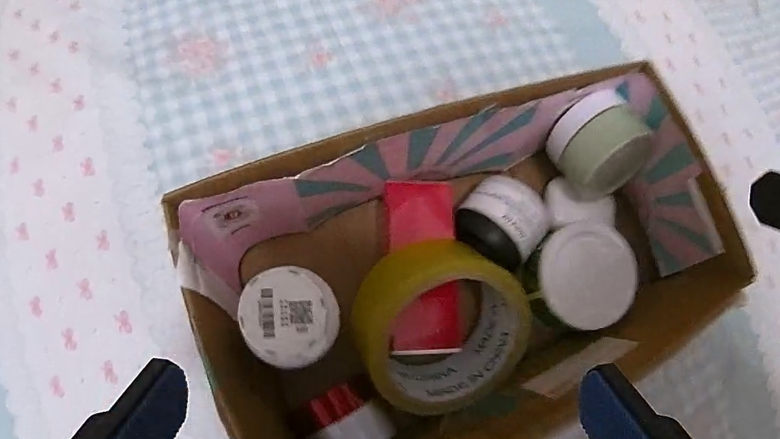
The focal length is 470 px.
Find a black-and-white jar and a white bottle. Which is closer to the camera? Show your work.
Black-and-white jar: pixel (499, 221), depth ≈ 26.0 cm
White bottle: pixel (288, 317), depth ≈ 19.6 cm
Depths: 19.6 < 26.0
Closer to the camera: white bottle
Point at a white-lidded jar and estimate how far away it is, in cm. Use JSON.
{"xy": [588, 279], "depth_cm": 25.4}
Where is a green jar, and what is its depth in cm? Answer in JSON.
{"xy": [601, 145], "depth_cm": 25.9}
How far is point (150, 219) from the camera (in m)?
0.272
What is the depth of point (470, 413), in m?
0.240
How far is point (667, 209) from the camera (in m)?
0.290
